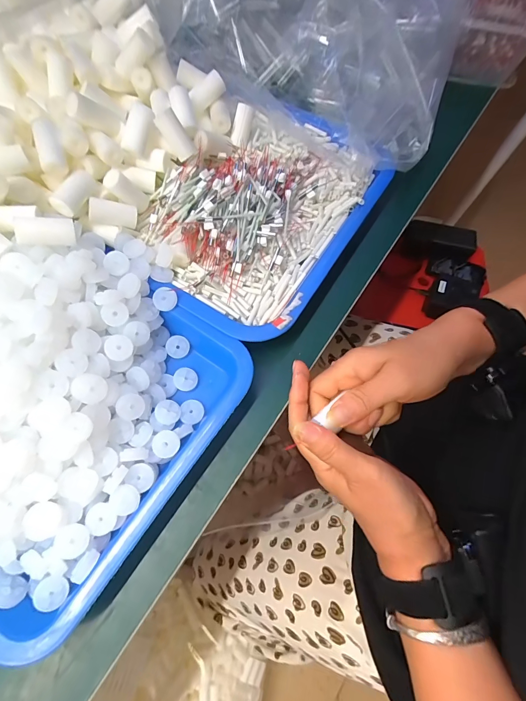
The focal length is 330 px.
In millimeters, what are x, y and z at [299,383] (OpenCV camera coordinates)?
(30, 26, 267)

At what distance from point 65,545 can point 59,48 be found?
0.451m

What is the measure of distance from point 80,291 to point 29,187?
0.093 meters

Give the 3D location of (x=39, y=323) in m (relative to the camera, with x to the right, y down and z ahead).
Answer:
(-0.162, -0.020, 0.238)

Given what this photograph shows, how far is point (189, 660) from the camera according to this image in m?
0.640

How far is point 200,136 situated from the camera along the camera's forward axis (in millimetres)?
333

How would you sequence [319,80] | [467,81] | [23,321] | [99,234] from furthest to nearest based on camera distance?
[467,81] > [319,80] > [99,234] > [23,321]

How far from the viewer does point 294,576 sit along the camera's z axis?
41.9 centimetres

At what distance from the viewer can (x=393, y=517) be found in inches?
8.78

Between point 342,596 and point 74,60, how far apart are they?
622 mm

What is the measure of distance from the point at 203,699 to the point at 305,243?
83.8 cm

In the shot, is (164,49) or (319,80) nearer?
(164,49)

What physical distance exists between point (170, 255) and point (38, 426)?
0.178 m

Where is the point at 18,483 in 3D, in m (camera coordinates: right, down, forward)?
(-0.166, 0.090, 0.223)

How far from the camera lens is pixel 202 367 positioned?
0.309 meters

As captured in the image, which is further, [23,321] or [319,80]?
[319,80]

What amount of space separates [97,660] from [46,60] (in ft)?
1.619

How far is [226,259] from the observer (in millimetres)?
323

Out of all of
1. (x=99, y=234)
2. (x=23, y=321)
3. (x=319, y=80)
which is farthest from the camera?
(x=319, y=80)

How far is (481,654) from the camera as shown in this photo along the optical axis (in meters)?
0.203

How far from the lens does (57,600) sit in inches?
9.02

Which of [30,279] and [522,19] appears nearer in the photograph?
[30,279]

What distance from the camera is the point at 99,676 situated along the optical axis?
0.750ft
